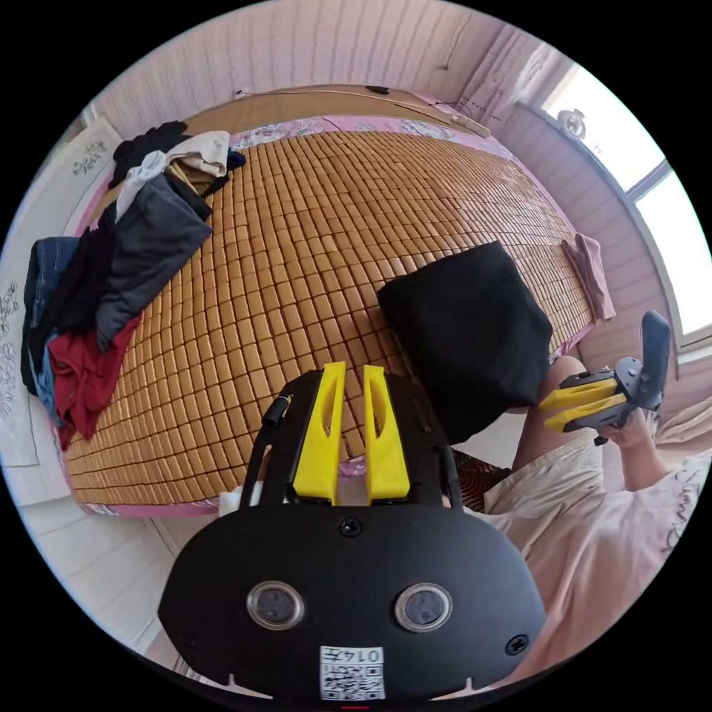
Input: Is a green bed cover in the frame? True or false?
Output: false
Input: camera to the point at (395, 495) distance pls
Output: about 60 millimeters
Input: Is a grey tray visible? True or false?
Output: false
Input: Depth of the bamboo mat at pixel (297, 244) from the viewer? Answer "None" if you can't see it.
Output: about 355 millimeters
Input: From the camera, how far is the point at (373, 311)?
Output: about 349 millimeters
